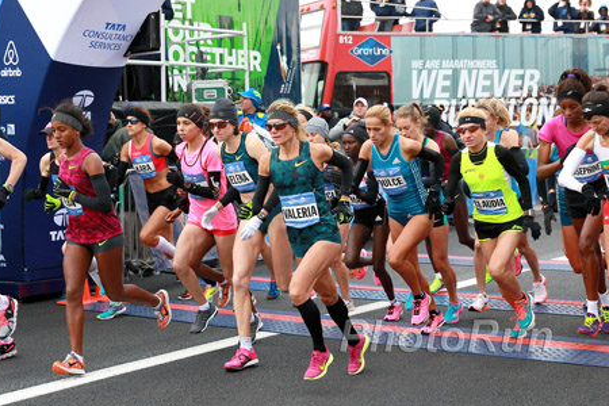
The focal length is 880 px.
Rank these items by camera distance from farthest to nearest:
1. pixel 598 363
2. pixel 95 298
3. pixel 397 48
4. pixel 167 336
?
pixel 397 48
pixel 95 298
pixel 167 336
pixel 598 363

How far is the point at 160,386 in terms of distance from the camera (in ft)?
20.7

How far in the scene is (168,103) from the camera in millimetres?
12481

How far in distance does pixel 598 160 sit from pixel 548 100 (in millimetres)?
14239

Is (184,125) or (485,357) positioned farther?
(184,125)

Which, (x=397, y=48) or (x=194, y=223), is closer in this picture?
(x=194, y=223)

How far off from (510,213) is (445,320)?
145 centimetres

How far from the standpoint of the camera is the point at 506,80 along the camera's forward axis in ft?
65.6

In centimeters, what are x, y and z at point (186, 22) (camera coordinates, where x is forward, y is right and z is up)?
(1451, -195, 297)

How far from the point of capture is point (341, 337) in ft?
25.3

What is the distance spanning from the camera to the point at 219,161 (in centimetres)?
842

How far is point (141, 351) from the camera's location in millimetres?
7474

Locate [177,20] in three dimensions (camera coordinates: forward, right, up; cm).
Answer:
(1440, -206, 297)

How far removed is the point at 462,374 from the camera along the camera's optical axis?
6338 millimetres

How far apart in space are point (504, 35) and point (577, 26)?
9.77 ft

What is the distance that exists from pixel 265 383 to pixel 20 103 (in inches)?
209

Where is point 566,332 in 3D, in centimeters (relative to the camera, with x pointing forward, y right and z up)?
(762, 226, -111)

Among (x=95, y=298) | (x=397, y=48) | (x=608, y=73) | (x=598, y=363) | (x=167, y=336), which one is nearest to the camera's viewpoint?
(x=598, y=363)

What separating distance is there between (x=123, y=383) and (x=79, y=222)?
1.25 meters

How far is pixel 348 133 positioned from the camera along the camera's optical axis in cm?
903

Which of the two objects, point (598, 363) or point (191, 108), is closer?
point (598, 363)

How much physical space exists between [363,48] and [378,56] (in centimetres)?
38

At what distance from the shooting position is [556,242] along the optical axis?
45.0 feet
